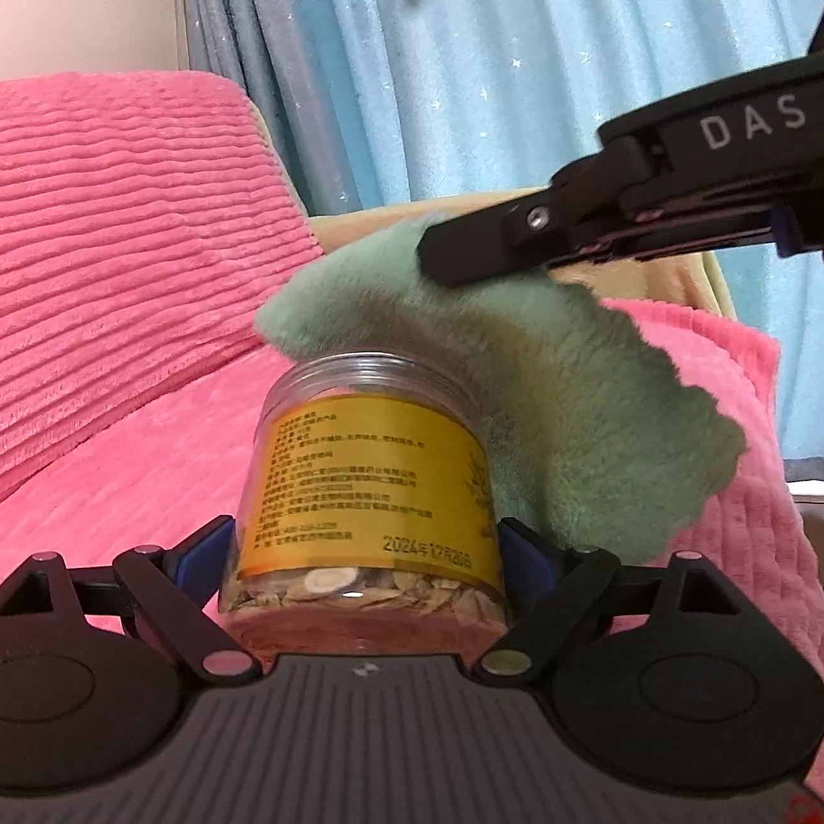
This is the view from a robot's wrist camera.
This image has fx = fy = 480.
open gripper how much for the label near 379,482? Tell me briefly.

A gripper closing on the label near 379,482 needs an opening of about 6.0 cm.

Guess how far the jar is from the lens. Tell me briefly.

The distance between the lens and the jar is 9.5 cm.

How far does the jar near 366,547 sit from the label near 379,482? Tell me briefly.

The distance of the label near 379,482 from the jar near 366,547 is about 1.6 cm.

